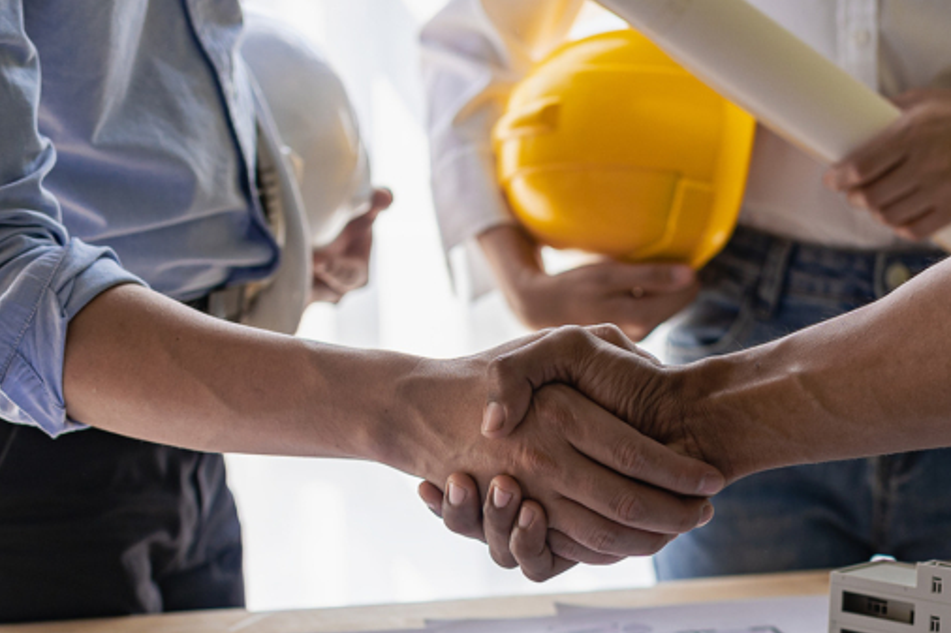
Which one's further back, the yellow hard hat at (x=623, y=153) or pixel (x=74, y=320)?
=> yellow hard hat at (x=623, y=153)
From the camera, how far is the white hard hat at (x=311, y=124), in m? Digits only.
=> 1.8
What's the range from the camera to pixel (x=23, y=592), in m? Digits only.
=> 1.6
